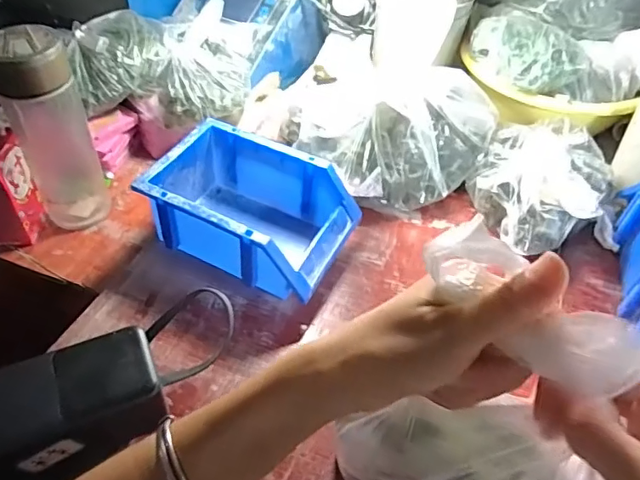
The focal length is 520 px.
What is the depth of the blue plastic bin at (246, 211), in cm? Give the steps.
Edge pixels: (155, 162), (341, 249)
True size ≈ 19.7 cm
Apparent size = √((341 - 155)² + (249 - 162)²) = 205 px
Distance = focal length × true size / apparent size = 520 × 19.7 / 205 = 50.0 cm
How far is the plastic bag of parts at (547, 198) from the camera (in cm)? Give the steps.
Edge pixels: (465, 187), (612, 187)
True size ≈ 14.8 cm
Apparent size = 612 - 465 = 147 px
Distance = focal length × true size / apparent size = 520 × 14.8 / 147 = 52.4 cm
